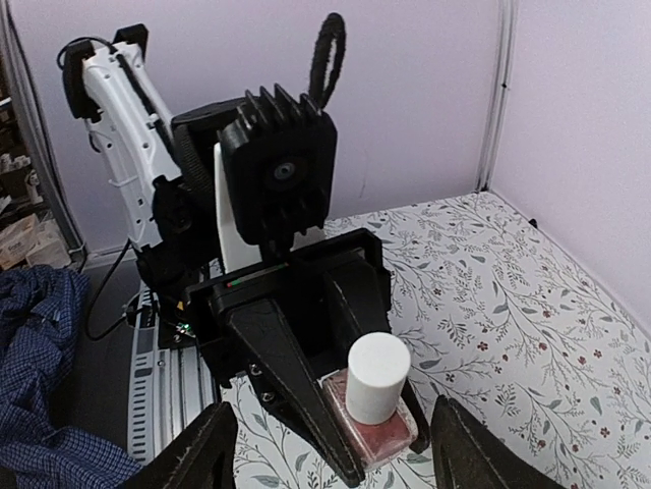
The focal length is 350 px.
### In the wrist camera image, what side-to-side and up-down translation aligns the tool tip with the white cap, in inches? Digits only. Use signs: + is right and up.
0, 1

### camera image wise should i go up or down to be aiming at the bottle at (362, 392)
up

